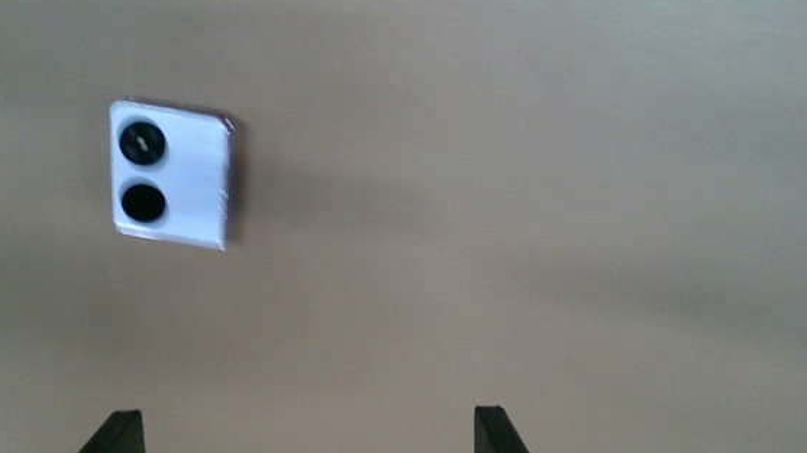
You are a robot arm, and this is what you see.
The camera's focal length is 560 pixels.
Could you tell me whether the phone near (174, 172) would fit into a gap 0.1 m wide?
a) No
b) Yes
b
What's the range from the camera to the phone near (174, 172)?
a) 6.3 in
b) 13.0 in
b
